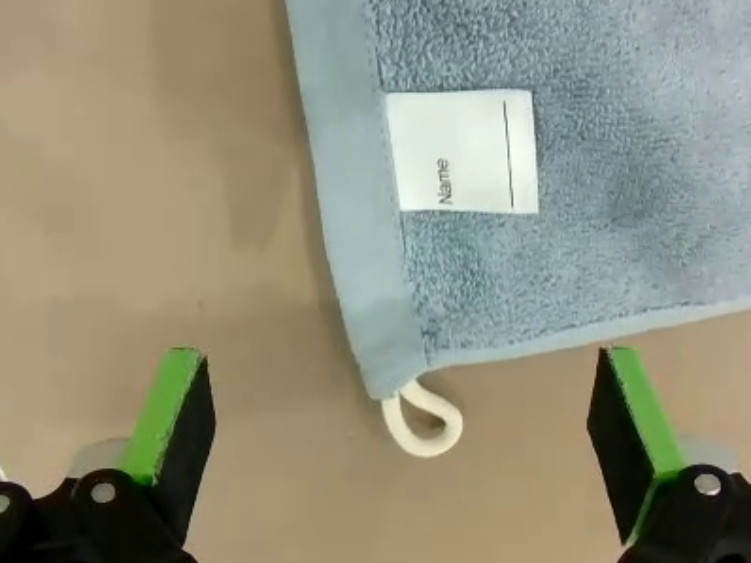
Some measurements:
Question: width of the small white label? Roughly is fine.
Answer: 0.04 m

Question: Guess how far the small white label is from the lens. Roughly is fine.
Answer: 0.16 m

